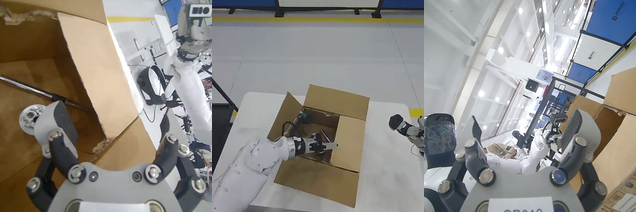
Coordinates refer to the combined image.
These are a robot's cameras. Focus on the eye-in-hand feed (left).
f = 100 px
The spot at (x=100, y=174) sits 0.062 meters from the camera.
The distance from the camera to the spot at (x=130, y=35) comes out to 1.932 meters.
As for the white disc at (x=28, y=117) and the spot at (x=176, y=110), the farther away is the spot at (x=176, y=110).
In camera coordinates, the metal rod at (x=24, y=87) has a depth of 0.236 meters.
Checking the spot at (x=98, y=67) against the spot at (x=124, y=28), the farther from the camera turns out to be the spot at (x=124, y=28).
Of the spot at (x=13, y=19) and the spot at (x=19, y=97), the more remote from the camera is the spot at (x=19, y=97).
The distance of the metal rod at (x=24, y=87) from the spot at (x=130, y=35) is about 2.267 meters.
